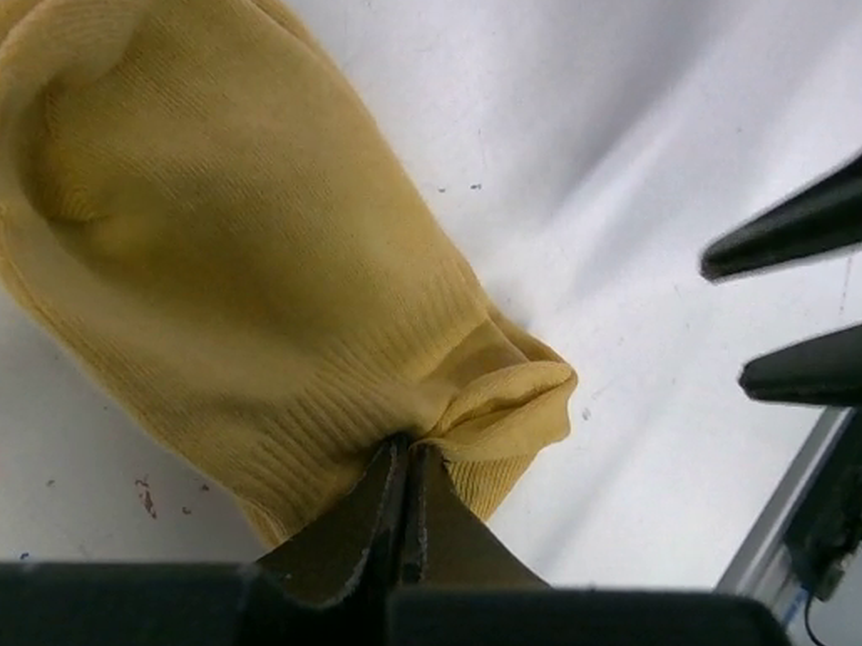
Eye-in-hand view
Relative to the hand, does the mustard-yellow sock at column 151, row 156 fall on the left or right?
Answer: left
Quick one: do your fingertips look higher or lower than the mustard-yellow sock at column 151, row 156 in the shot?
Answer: lower
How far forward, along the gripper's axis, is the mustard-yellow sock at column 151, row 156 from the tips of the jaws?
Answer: 0.6 cm
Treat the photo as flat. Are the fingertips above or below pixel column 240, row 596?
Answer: above
